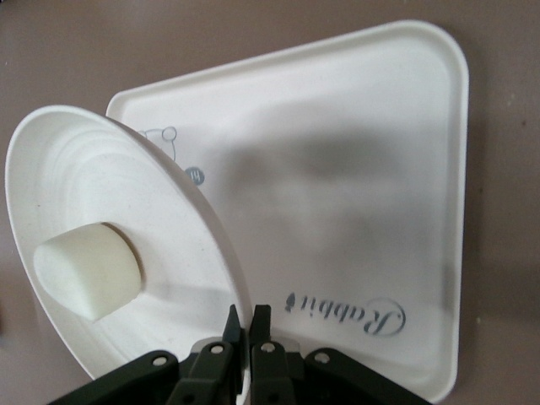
**Question:** Point to a plate.
**Answer:** (159, 203)

**Question:** Where in the image can you see the bun?
**Answer:** (85, 271)

**Question:** quick check: the surface at (290, 29) or the surface at (499, 354) closer to cam? Reply in plain English.
**Answer:** Of the surface at (290, 29) and the surface at (499, 354), the lower depth value goes to the surface at (499, 354).

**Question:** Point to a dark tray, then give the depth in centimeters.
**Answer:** I can't see the dark tray here.

**Question:** Find the tray and give the pixel.
**Answer:** (353, 168)

**Question:** Which is farther away in this picture, the surface at (251, 51) or the surface at (387, 175)? Reply in plain English.
**Answer:** Of the surface at (251, 51) and the surface at (387, 175), the more distant from the viewpoint is the surface at (251, 51).

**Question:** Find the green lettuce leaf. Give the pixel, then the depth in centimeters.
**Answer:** I can't tell, because I don't see any green lettuce leaf.

